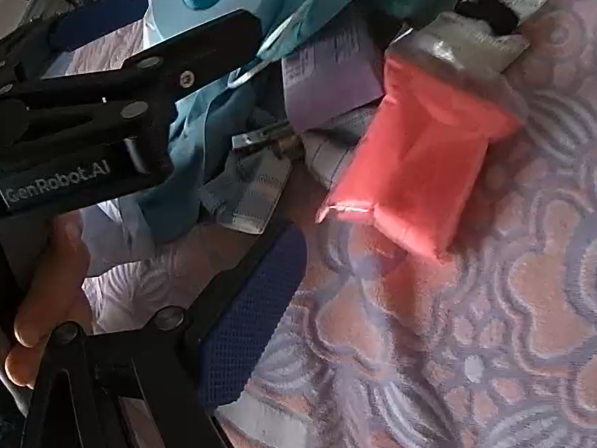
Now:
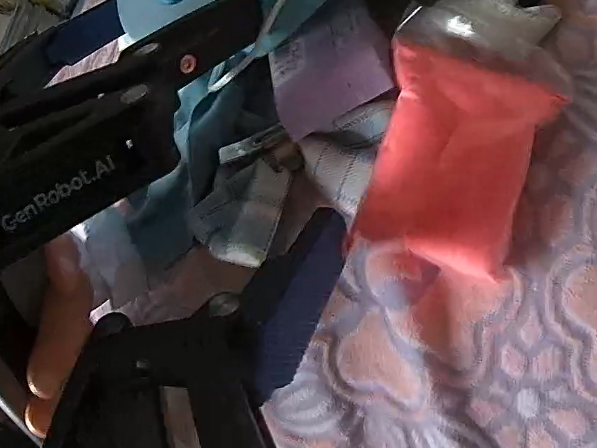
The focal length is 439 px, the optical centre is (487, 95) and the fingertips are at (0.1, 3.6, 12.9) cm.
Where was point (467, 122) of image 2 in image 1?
[433, 132]
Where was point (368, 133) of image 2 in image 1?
[359, 132]
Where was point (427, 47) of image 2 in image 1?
[411, 65]
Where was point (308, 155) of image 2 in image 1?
[308, 147]
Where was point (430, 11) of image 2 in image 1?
[417, 34]
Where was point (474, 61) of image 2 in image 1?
[447, 80]
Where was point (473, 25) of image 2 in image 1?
[451, 49]
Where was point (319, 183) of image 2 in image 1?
[315, 171]
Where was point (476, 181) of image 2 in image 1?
[434, 181]
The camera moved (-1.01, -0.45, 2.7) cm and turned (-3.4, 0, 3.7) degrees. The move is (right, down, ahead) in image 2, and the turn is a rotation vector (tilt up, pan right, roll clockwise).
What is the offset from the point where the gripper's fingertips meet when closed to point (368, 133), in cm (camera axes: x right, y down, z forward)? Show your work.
In image 1: (359, 132)
Lens distortion: small
With the camera's turn undone = (359, 132) rotated by (3.4, 0, -3.7) degrees = (361, 114)
Shift in y = 114 - 133 = -19 px
Pixels from centre = 114 - 95 = 19 px
Depth = (focal length * move down - pixels from centre * move ahead) / shift = (439 * (-0.45) - 19 * 2.7) / (-19) = (-197.55 - 51.3) / (-19) = -248.85 / (-19) = 13.1 cm
Right of the camera = (x - centre x) * depth / focal length = (368 - 487) * 13.1 / 439 = -3.6 cm
Down from the camera = (y - centre y) * depth / focal length = (133 - 95) * 13.1 / 439 = 1.1 cm
Offset = (right, down, depth) - fingertips = (-3.6, 1.1, 13.1) - (0.1, 3.6, 12.9) = (-3.7, -2.5, 0.2) cm
Is that point where the fingertips would close? no
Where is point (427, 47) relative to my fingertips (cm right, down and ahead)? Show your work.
In image 1: (411, 65)
Lens distortion: small
With the camera's turn undone = (411, 65) rotated by (3.4, 0, -3.7) degrees = (408, 44)
Shift in x = 408 - 427 = -19 px
Pixels from centre = 408 - 487 = -79 px
Depth = (focal length * move right - pixels from centre * move ahead) / shift = (439 * (-1.01) - (-79) * 2.7) / (-19) = (-443.39 - (-213.3)) / (-19) = -230.09 / (-19) = 12.1 cm
Right of the camera = (x - centre x) * depth / focal length = (427 - 487) * 12.1 / 439 = -1.7 cm
Down from the camera = (y - centre y) * depth / focal length = (47 - 95) * 12.1 / 439 = -1.3 cm
Offset = (right, down, depth) - fingertips = (-1.7, -1.3, 12.1) - (0.1, 3.6, 12.9) = (-1.8, -4.9, -0.8) cm
Is that point where the fingertips would close? no
